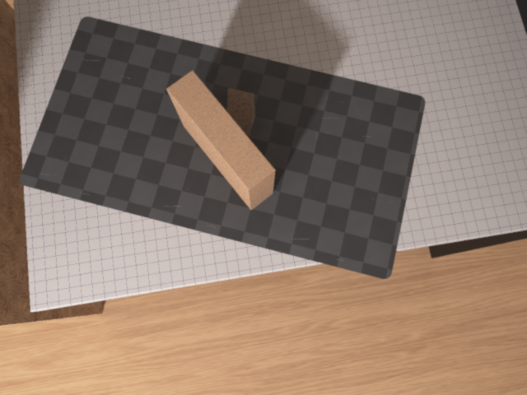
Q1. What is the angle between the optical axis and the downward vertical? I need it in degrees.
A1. 12

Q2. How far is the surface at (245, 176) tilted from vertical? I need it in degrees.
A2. 89

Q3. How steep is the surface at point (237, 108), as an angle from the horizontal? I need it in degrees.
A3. 67

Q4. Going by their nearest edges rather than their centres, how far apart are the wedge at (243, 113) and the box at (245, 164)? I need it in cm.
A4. 0.8

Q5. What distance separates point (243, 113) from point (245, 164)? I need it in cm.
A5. 15.9

